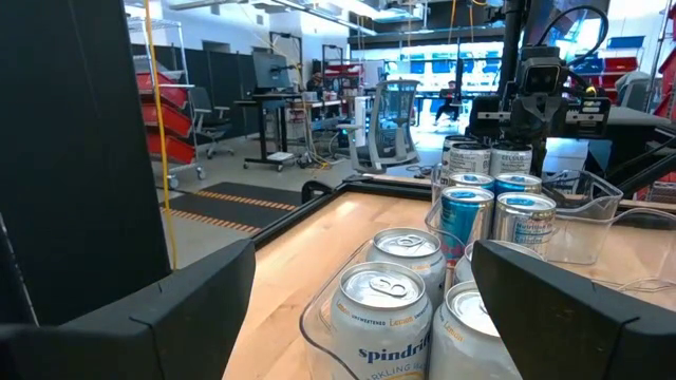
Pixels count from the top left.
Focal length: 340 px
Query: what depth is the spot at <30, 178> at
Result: About 138 cm
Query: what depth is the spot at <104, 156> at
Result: About 155 cm
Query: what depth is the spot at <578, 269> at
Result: About 47 cm
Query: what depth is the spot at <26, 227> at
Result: About 138 cm
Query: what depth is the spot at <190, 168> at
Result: About 497 cm
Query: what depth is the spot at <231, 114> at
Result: About 551 cm
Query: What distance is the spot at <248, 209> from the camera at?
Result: About 341 cm
